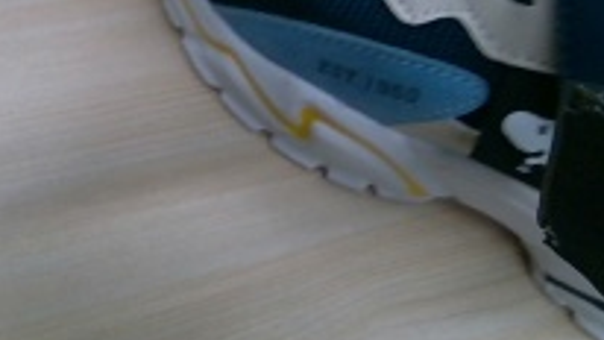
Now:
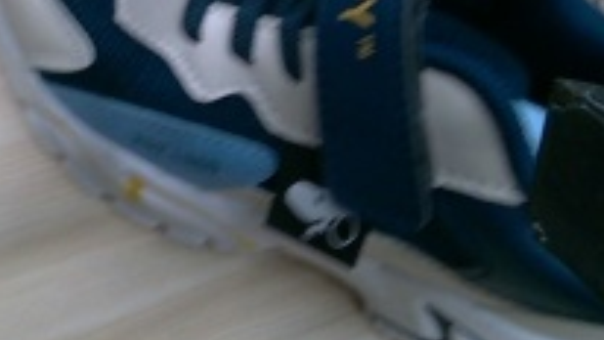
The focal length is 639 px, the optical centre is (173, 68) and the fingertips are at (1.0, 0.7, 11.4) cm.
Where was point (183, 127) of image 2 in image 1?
[383, 51]
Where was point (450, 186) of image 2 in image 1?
out of view
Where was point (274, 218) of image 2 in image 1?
[479, 152]
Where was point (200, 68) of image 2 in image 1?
out of view
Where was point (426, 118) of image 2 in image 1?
out of view
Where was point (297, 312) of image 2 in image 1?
[466, 267]
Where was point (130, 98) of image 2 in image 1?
[323, 20]
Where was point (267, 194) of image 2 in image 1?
[469, 129]
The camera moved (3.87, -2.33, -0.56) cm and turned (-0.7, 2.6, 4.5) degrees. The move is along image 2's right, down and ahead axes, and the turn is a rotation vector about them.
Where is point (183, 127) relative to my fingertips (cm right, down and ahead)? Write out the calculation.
In image 1: (383, 51)
Lens distortion: small
With the camera's turn undone = (383, 51) rotated by (0.7, -2.6, -4.5) degrees = (349, 28)
Shift in x = 349 − 183 = 166 px
Pixels from centre = 349 − 173 = 176 px
Depth = (focal length × move right − pixels from centre × move ahead) ÷ shift = (639 × 3.87 − 176 × (-0.56)) ÷ 166 = (2472.93 − (-98.56)) ÷ 166 = 2571.49 ÷ 166 = 15.5 cm
Right of the camera = (x − centre x) × depth ÷ focal length = (183 − 173) × 15.5 ÷ 639 = 0.2 cm
Down from the camera = (y − centre y) × depth ÷ focal length = (127 − 68) × 15.5 ÷ 639 = 1.4 cm
From the fingertips = (right, down, depth) − fingertips = (0.2, 1.4, 15.5) − (1.0, 0.7, 11.4) = (-0.8, 0.7, 4.1) cm
Would closing now pinch that exact spot? no
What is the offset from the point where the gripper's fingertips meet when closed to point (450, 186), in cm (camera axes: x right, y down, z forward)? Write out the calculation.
In image 1: out of view, so can't triangulate
Depth by eye ≈ 12.3 cm
Right of the camera = (x − centre x) × depth ÷ focal length = (450 − 173) × 12.3 ÷ 639 = 5.3 cm
Down from the camera = (y − centre y) × depth ÷ focal length = (186 − 68) × 12.3 ÷ 639 = 2.3 cm
From the fingertips = (right, down, depth) − fingertips = (5.3, 2.3, 12.3) − (1.0, 0.7, 11.4) = (4.3, 1.6, 0.9) cm
Would closing now pinch that exact spot? maybe
